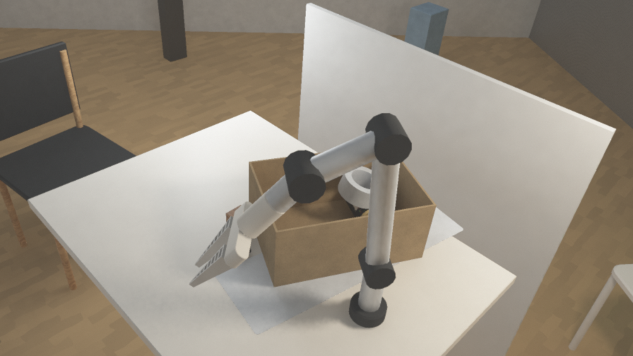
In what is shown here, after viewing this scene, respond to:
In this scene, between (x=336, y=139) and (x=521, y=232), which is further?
(x=336, y=139)

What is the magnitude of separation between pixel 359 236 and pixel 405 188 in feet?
0.73

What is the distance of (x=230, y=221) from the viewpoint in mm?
975

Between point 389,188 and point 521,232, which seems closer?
point 389,188

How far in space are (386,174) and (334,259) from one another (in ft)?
1.24

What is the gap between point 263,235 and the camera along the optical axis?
4.059ft

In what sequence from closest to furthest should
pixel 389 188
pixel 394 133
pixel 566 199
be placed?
1. pixel 394 133
2. pixel 389 188
3. pixel 566 199

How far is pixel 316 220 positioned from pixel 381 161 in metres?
0.55

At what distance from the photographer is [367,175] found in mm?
1363

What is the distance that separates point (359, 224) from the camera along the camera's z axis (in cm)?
116.4

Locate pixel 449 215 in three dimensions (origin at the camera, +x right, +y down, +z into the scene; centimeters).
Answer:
(43.0, 12.0, 169.9)

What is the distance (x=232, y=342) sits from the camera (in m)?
1.07

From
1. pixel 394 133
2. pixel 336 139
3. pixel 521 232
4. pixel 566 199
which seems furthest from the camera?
pixel 336 139

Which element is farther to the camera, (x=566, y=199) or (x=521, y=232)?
(x=521, y=232)

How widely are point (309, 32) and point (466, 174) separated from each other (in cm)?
73.1

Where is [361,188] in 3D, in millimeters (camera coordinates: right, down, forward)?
(110, 25, 1288)

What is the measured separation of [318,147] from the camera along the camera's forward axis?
2.04 meters

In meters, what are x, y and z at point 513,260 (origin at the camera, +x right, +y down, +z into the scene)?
(0.594, 0.248, 1.589)

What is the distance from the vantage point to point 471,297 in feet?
4.00

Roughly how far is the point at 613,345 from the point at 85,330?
6.989 feet

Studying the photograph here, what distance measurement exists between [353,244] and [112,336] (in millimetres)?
1292

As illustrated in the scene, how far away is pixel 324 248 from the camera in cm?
117.4

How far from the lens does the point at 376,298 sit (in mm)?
1094
